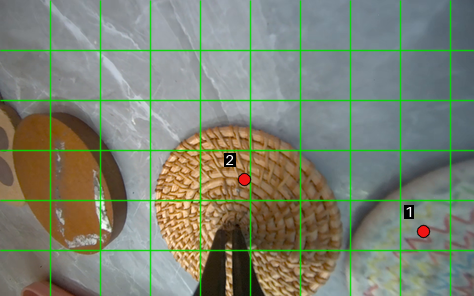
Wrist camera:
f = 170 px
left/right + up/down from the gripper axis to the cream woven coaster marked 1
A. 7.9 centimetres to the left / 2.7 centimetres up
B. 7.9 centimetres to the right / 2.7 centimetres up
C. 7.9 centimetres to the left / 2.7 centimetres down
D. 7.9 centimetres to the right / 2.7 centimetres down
B
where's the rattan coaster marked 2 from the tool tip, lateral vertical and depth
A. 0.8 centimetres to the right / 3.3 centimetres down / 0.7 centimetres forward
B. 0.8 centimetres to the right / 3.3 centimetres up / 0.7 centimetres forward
B
